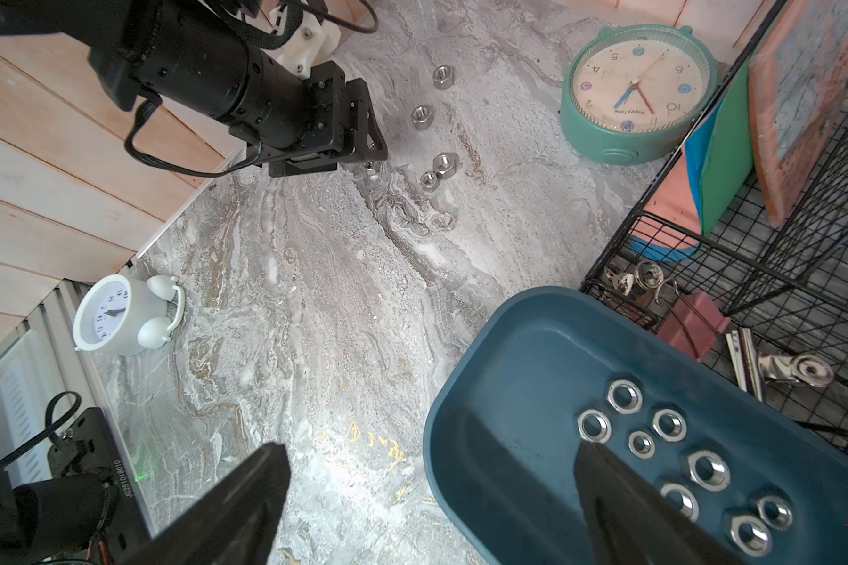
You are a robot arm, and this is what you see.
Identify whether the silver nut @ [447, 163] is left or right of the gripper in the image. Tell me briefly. Right, I think.
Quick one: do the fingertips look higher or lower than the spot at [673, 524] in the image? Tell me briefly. In the image, the fingertips appear higher than the spot at [673, 524].
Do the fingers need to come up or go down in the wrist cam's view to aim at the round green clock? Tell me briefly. Up.
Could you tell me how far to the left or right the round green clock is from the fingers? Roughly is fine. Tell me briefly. 19 cm to the right, more or less.
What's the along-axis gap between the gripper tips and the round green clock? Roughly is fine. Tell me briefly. Something like 28 cm.
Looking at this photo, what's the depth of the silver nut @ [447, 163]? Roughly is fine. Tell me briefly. Roughly 36 cm from the viewpoint.
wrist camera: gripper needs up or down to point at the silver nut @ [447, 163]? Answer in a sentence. It has to go up to point at the silver nut @ [447, 163].
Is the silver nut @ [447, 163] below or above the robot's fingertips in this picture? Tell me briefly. The silver nut @ [447, 163] appears above the robot's fingertips in the picture.
